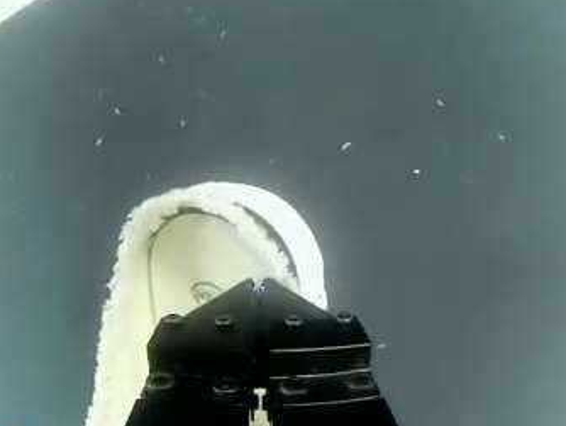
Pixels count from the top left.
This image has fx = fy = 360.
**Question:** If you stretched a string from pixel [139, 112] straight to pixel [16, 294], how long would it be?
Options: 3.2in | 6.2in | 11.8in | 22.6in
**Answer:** 6.2in

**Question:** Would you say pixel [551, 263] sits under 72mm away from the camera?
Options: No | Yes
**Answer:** No

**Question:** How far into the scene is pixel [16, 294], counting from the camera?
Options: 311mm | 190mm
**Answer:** 190mm

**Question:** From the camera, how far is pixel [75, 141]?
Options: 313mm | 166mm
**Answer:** 166mm

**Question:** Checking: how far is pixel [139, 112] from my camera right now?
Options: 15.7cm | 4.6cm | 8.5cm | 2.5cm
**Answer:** 15.7cm

